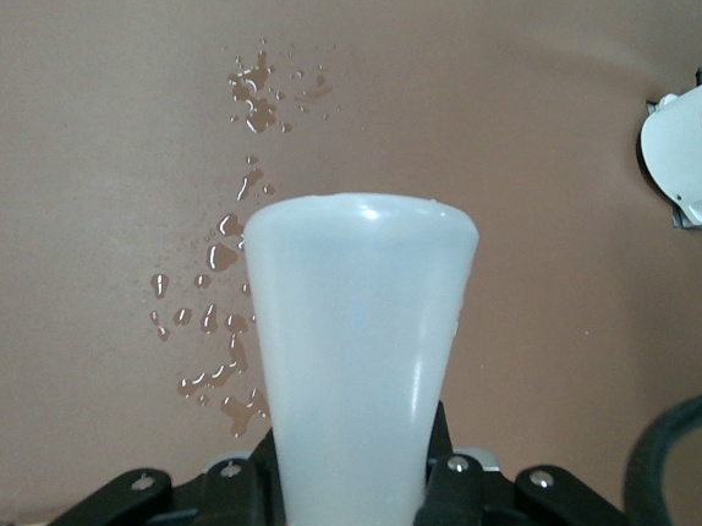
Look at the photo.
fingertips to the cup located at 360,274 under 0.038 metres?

No.

